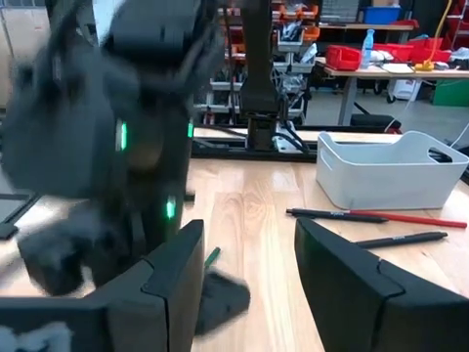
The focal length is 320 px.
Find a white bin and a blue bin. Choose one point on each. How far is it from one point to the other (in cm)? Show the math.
White bin: at (374, 176), depth ≈ 44.6 cm
Blue bin: at (380, 15), depth ≈ 355.6 cm
Gap across the image ≈ 245.8 cm
Depth gap = 355.6 − 44.6 = 311.0 cm
Distance = √(gap across the image² + depth gap²) = √(245.8² + 311.0²) = 396.4 cm
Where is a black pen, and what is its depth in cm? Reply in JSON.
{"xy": [335, 215], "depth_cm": 45.7}
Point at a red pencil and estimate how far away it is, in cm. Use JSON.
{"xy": [394, 216], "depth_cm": 45.7}
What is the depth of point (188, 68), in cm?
19.1
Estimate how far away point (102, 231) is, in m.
0.173
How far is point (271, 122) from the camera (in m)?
0.613
